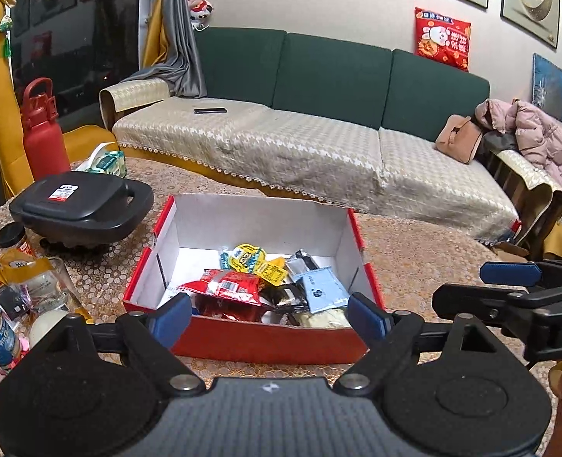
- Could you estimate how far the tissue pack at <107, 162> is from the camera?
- 56.5cm
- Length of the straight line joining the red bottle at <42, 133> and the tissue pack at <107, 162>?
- 17.9cm
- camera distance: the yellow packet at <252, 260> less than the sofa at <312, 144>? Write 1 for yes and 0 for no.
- 1
